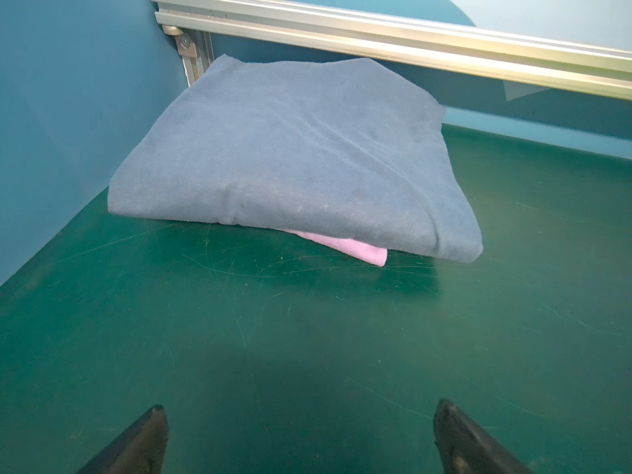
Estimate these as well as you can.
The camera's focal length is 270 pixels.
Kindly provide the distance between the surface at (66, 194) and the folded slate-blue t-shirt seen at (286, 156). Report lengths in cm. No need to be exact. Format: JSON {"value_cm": 21}
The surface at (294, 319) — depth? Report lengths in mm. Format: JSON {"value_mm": 173}
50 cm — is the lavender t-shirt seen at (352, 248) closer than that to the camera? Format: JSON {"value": true}
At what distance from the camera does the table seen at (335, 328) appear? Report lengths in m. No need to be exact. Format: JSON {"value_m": 0.17}
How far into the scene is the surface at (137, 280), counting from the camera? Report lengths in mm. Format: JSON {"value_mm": 180}
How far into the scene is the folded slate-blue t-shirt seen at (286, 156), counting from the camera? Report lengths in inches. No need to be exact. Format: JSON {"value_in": 8}
